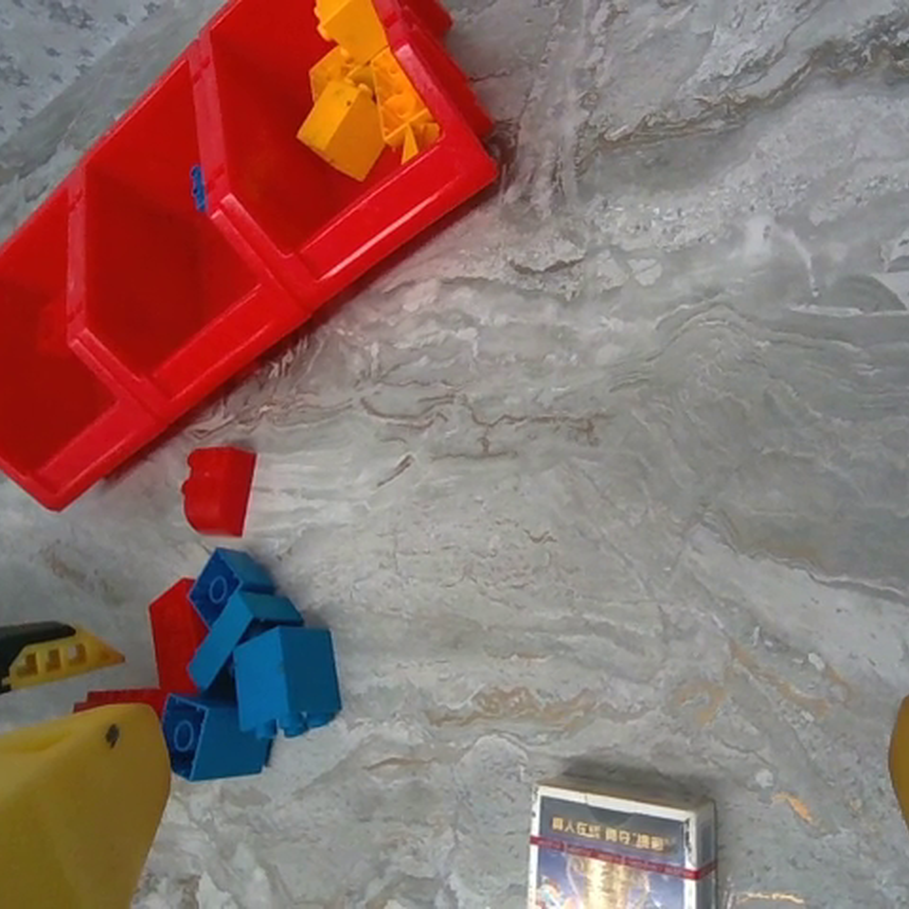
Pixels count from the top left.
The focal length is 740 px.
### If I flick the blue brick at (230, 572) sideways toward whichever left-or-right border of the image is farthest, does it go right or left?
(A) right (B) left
A

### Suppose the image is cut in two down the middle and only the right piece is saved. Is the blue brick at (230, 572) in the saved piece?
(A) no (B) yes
A

